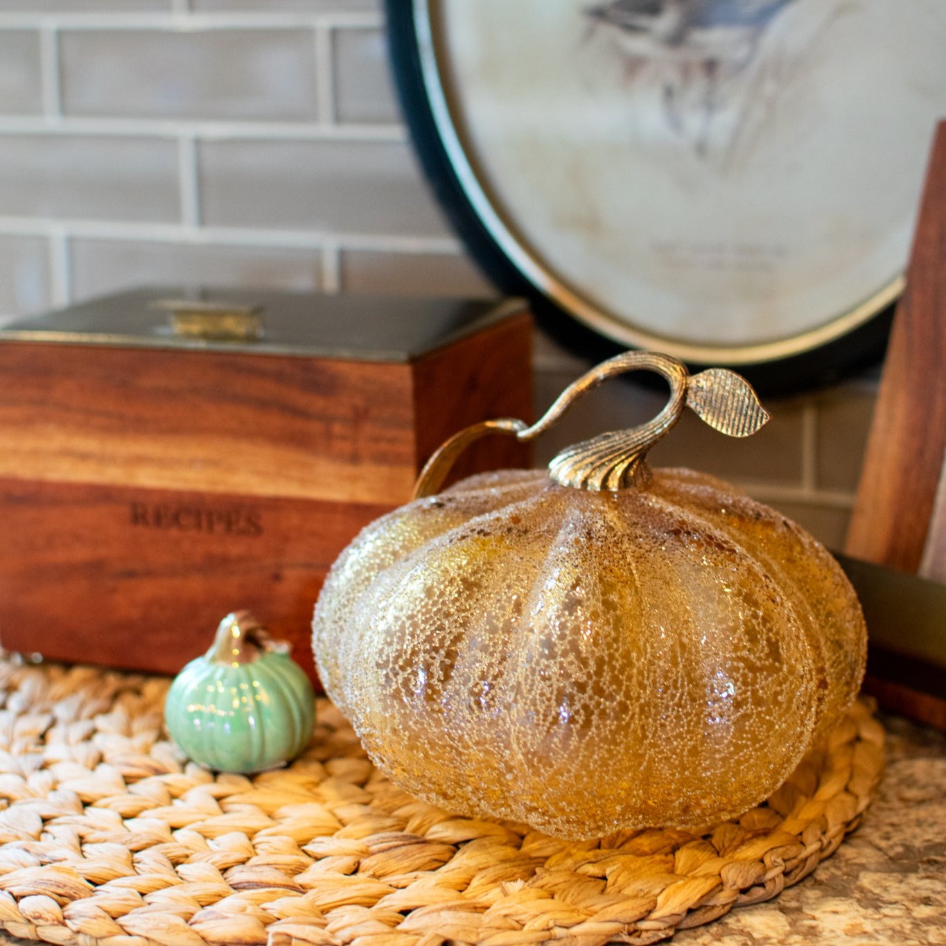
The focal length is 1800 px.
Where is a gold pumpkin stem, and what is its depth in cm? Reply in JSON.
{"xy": [618, 445], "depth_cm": 71.3}
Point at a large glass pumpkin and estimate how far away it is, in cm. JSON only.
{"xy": [590, 633], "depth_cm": 66.7}
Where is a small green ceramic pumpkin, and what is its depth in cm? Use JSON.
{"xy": [240, 702], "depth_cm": 77.0}
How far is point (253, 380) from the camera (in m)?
0.821
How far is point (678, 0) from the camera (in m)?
0.919
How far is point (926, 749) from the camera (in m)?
0.813
